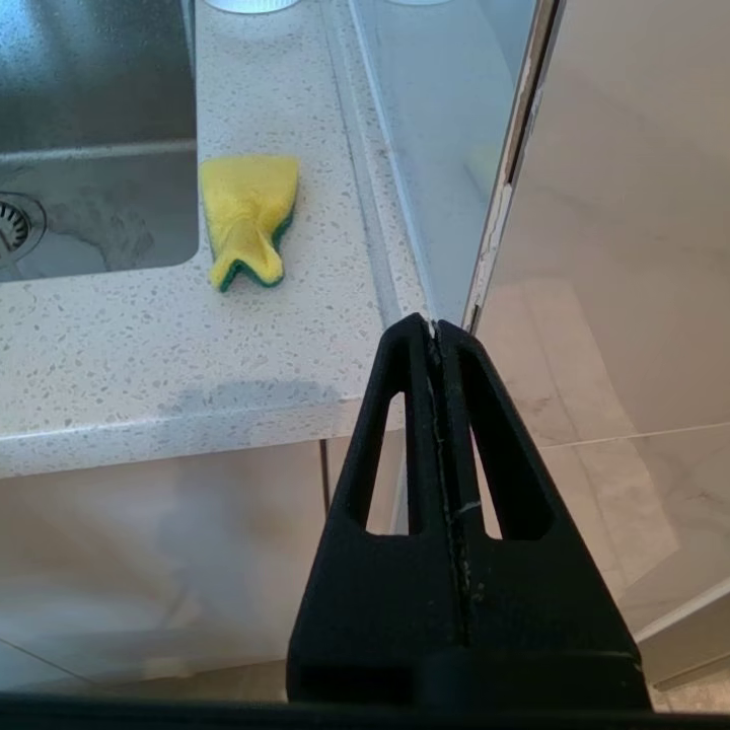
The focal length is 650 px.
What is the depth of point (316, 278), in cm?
37.3
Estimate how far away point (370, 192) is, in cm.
37.9
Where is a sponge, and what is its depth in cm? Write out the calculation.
Position in the image: (250, 180)
Edge pixels: (207, 223), (289, 223)
Size in the image = 289 - 207 = 82 px
Physical size ≈ 4.7 cm
Distance = focal length × physical size / size in the image = 650 × 4.7 / 82 = 37.3 cm
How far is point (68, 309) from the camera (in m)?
0.35
